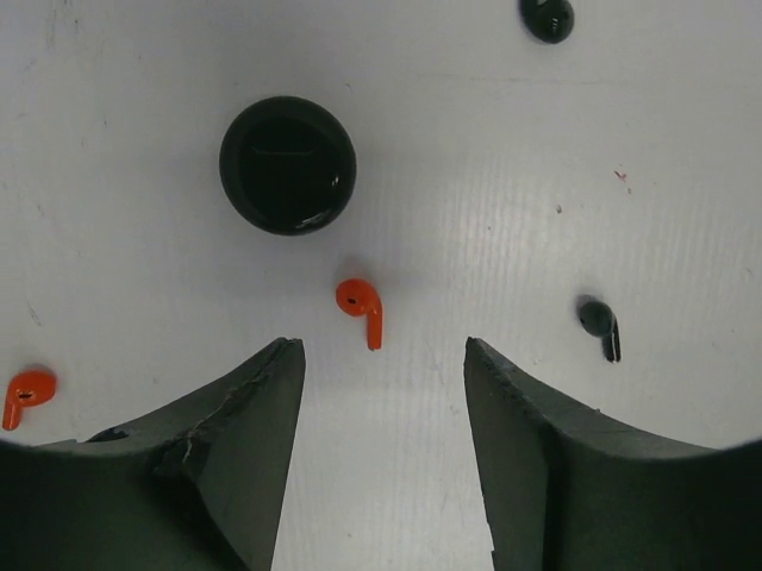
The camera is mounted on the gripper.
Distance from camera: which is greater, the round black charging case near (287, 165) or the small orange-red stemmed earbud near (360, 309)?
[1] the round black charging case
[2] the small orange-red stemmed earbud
[2] the small orange-red stemmed earbud
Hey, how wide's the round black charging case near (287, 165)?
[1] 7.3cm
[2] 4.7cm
[2] 4.7cm
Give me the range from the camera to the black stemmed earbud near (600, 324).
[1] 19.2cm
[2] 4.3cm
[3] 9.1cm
[1] 19.2cm
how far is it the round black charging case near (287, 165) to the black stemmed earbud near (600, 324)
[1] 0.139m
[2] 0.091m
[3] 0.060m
[1] 0.139m
